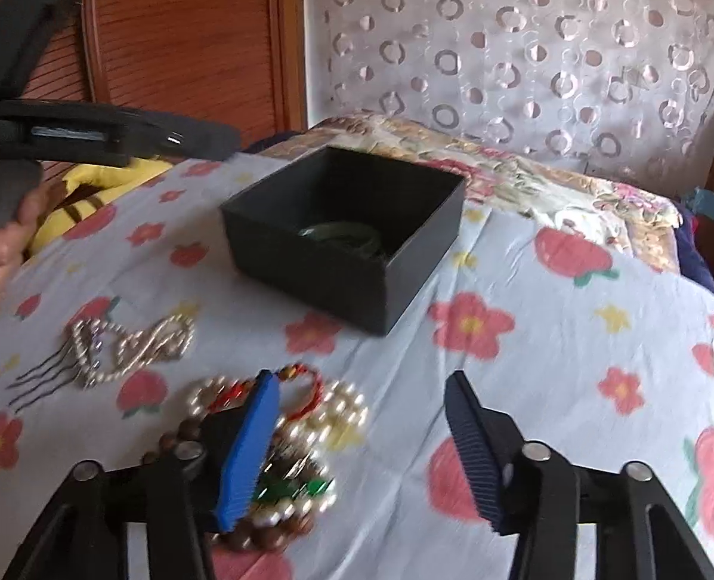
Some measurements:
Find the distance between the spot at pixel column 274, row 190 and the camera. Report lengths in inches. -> Approximately 10.4 in.
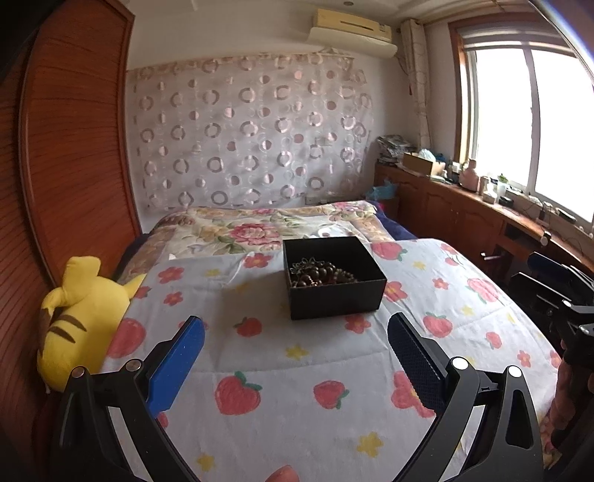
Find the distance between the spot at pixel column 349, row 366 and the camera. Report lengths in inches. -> Approximately 9.0 in.
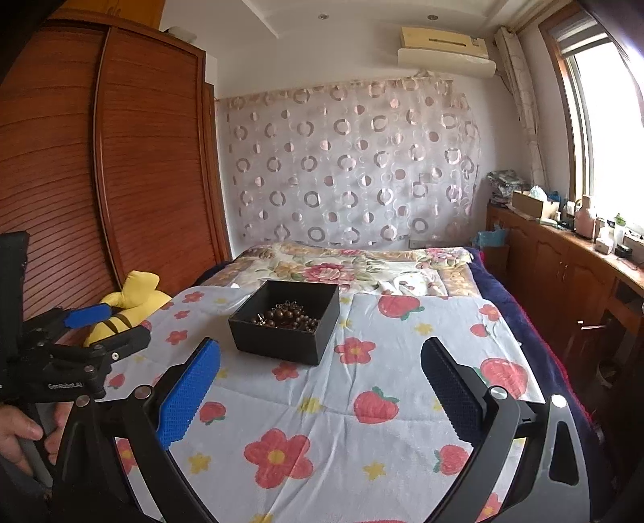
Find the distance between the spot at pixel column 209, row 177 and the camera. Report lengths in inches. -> Approximately 49.8 in.
